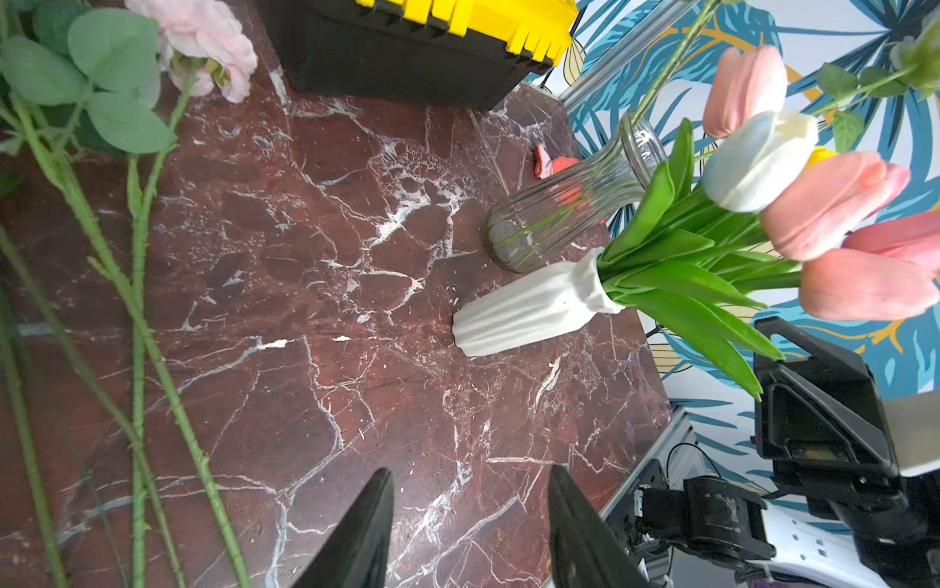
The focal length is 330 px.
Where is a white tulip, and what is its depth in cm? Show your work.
Position in the image: (758, 163)
Endpoints: (736, 132), (789, 185)
Apparent size = sqrt((789 - 736)^2 + (185 - 132)^2) = 75 px
Real size ≈ 3.1 cm
Distance = focal length * real size / apparent size = 330 * 3.1 / 75 = 13.6 cm
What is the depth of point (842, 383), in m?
0.248
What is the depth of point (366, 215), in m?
0.352
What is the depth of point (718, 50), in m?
0.628
